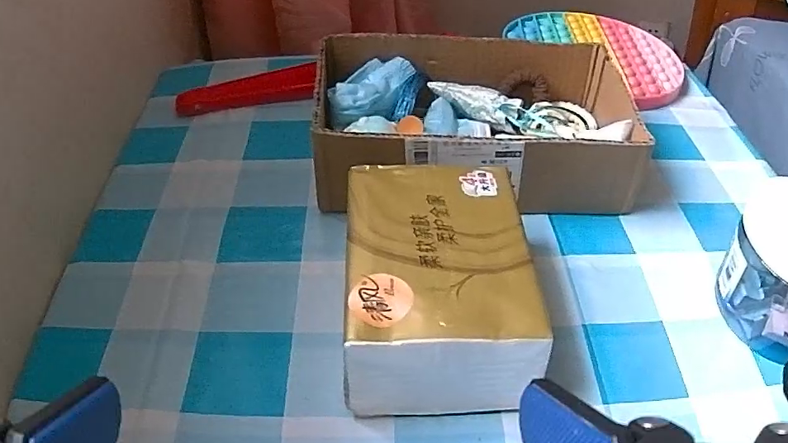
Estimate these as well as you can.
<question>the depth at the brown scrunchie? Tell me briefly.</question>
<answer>That's 0.468 m.</answer>
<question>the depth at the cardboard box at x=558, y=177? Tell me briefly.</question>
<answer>That's 0.382 m.</answer>
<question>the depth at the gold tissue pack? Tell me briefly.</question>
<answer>That's 0.265 m.</answer>
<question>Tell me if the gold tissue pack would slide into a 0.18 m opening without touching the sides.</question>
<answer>yes</answer>
